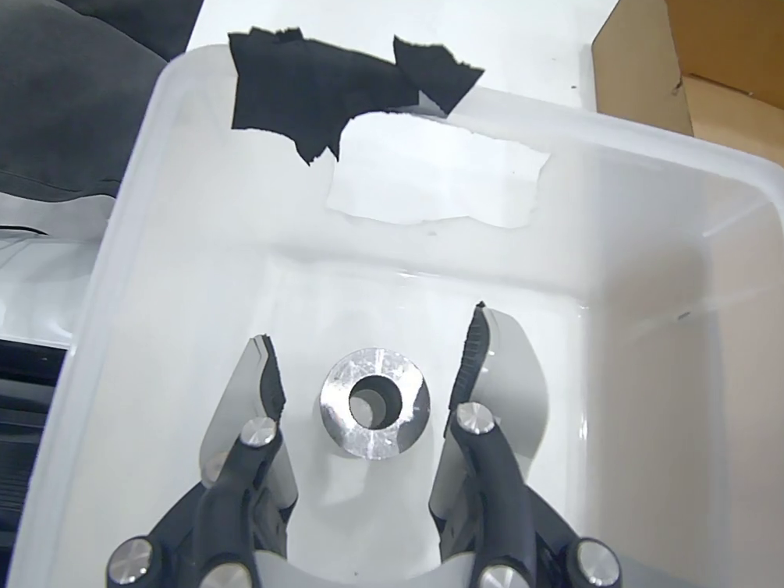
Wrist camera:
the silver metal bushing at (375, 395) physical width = 4 centimeters
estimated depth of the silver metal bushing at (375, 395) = 14 centimeters
